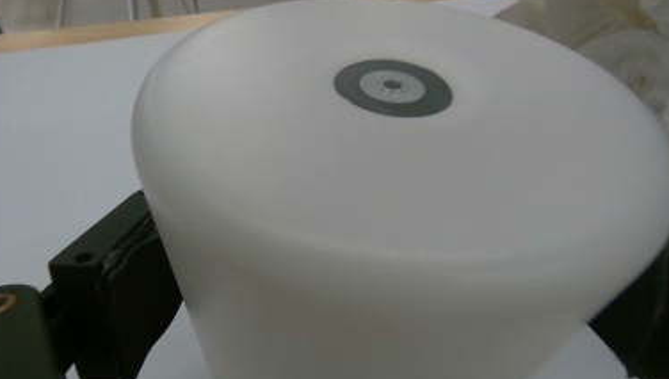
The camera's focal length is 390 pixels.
farther from viewpoint point (104, 16) vs the container located at (408, 235): point (104, 16)
point (86, 13)–point (79, 93) distance: 231 cm
more remote of point (173, 294) and point (59, 232): point (59, 232)
spatial distance point (20, 228) to the container located at (408, 235): 21 cm
farther target (point (86, 13), point (79, 93)): point (86, 13)
measured distance point (59, 232) to point (104, 16): 234 cm
point (116, 221) depth (from camera): 8 cm
point (173, 294) ↔ point (116, 221) distance: 2 cm
